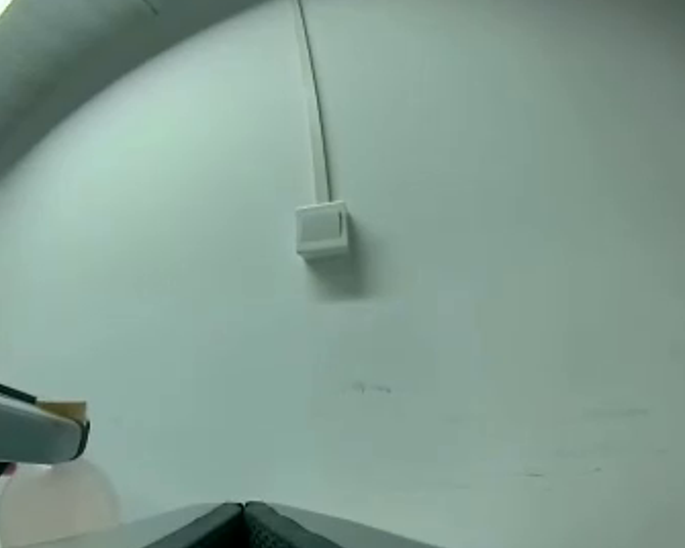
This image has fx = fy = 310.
### What's the distance to pixel (297, 362) from the camera position?
530 mm

### Identify the one closer to the camera: pixel (266, 240) or pixel (418, 391).
pixel (418, 391)

### How far away does pixel (246, 403) sit from the point where this was shot?
519 mm

### Which is closer to where the photo was taken from, pixel (516, 234) or pixel (448, 101)?
pixel (516, 234)

### Depth reading at pixel (369, 260)?
568 mm

